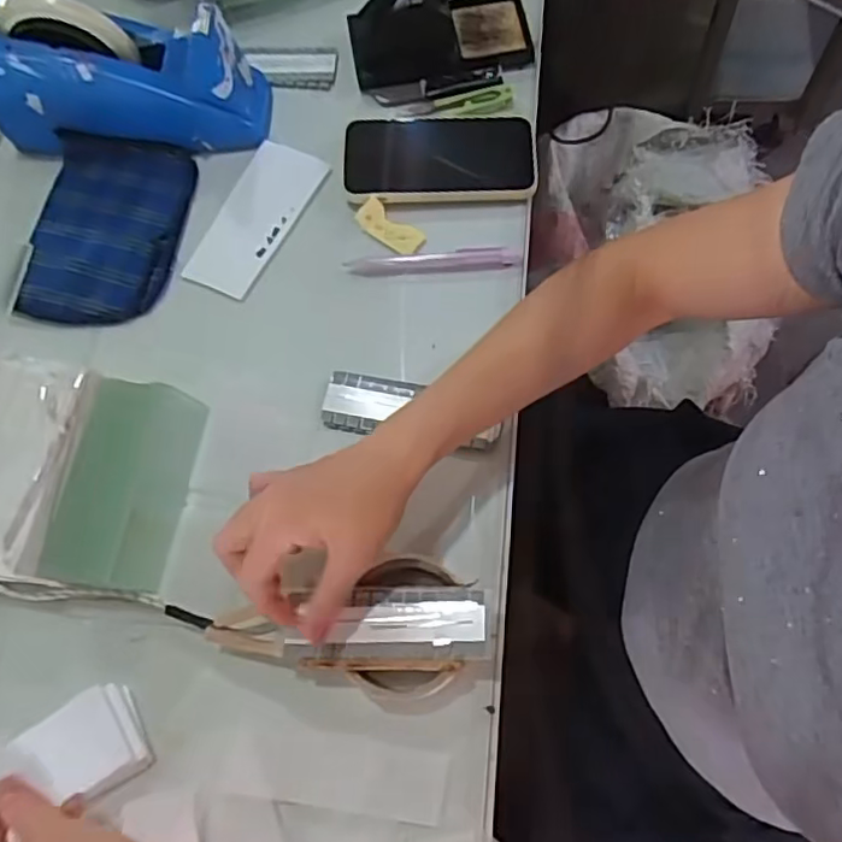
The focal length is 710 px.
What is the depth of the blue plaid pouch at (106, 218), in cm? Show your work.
Opposite edges: (133, 141), (82, 325)
Actual size ≈ 15.4 cm
Size in the image = √((133 − 82)² + (325 − 141)²) = 191 px
Depth = focal length × actual size / size in the image = 710 × 15.4 / 191 = 57.2 cm
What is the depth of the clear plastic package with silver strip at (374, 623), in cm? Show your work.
Opposite edges: (284, 635), (489, 635)
Actual size ≈ 13.1 cm
Size in the image = 489 − 284 = 205 px
Depth = focal length × actual size / size in the image = 710 × 13.1 / 205 = 45.4 cm
